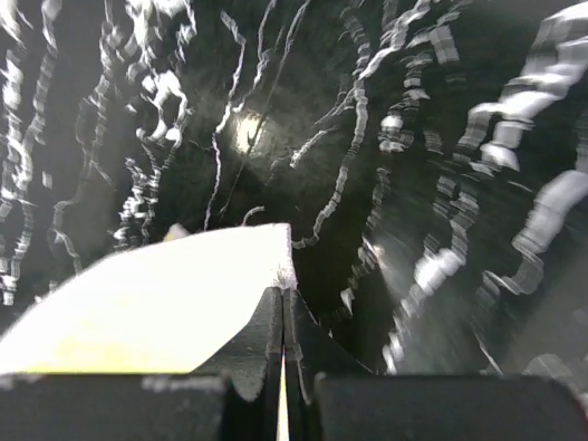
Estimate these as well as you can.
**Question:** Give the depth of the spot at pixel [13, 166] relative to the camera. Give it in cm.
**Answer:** 30.8 centimetres

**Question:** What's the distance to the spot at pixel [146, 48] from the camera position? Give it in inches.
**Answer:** 10.3 inches

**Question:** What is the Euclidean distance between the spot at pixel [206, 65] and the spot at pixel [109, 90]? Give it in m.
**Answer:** 0.069 metres

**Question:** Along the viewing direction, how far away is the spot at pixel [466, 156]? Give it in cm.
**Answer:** 22.7 centimetres

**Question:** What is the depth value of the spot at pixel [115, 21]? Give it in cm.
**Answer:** 26.4 centimetres

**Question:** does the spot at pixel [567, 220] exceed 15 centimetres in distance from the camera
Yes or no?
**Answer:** yes

